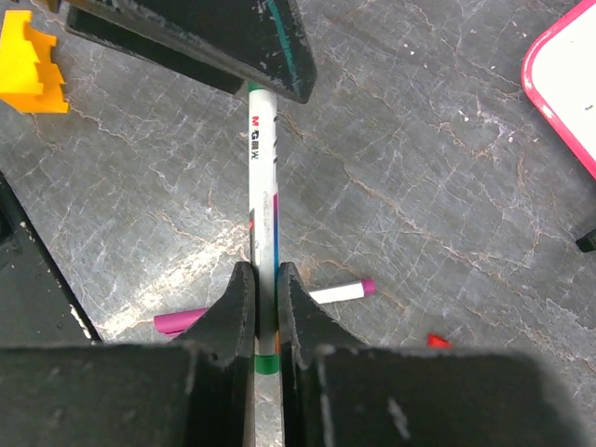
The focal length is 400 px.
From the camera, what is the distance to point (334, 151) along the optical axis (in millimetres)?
279

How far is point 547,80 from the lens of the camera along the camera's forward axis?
25.2 centimetres

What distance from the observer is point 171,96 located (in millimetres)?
291

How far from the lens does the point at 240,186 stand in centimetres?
27.7

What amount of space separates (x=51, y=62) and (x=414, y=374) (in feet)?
1.18

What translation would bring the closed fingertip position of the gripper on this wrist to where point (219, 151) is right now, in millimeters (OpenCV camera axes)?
(-46, -69, 133)

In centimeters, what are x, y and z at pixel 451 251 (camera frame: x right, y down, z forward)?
(9.8, 1.8, 26.4)

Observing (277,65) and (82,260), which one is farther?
(82,260)

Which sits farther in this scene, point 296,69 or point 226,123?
point 226,123

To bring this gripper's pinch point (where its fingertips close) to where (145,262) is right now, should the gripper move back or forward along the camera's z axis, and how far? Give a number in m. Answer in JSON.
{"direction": "forward", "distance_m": 0.120}

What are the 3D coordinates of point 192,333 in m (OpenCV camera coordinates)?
(-0.022, 0.023, 0.083)

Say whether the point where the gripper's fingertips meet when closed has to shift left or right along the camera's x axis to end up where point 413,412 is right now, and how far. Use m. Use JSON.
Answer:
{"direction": "right", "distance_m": 0.019}

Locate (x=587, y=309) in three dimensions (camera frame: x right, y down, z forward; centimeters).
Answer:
(17.6, 5.3, 25.5)

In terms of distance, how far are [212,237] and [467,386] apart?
0.25m

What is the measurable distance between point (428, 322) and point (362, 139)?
0.419 feet

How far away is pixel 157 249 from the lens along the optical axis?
0.27 meters

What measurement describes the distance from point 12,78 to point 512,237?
1.150 ft

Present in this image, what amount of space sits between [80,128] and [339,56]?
198mm

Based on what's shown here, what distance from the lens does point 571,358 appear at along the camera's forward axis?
0.821 feet

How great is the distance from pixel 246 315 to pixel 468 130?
0.24 metres

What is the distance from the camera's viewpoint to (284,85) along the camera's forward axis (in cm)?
13.2

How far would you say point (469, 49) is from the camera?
28.8cm

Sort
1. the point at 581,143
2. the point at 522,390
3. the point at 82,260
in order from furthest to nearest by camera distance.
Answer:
the point at 82,260
the point at 581,143
the point at 522,390

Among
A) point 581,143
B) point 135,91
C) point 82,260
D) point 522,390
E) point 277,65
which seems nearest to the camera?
point 522,390

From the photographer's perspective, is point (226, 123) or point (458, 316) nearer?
point (458, 316)

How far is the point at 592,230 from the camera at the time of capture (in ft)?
0.86

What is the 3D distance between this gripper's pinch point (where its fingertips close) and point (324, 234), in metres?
0.12
